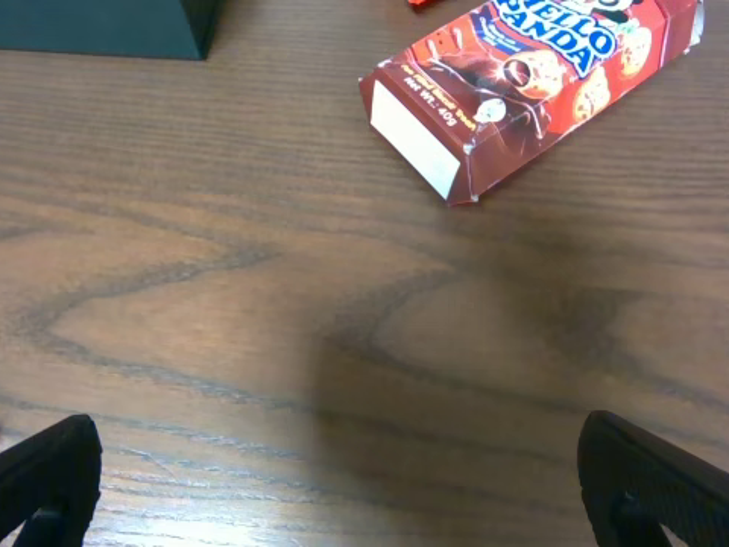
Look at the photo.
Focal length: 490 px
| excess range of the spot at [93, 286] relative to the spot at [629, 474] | 13.0 centimeters |
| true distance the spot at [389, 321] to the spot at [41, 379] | 14.7 centimeters |
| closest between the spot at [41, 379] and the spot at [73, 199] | the spot at [41, 379] |
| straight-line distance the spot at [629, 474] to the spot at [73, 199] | 24.2 centimeters |
